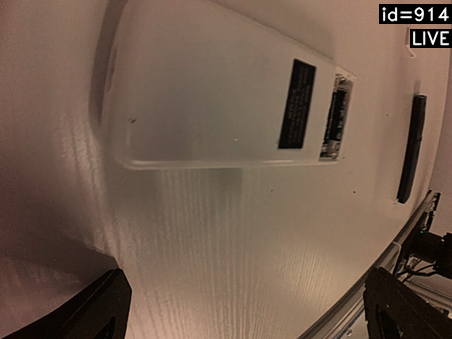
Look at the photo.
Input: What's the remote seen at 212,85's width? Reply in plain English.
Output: I'd say 5.2cm.
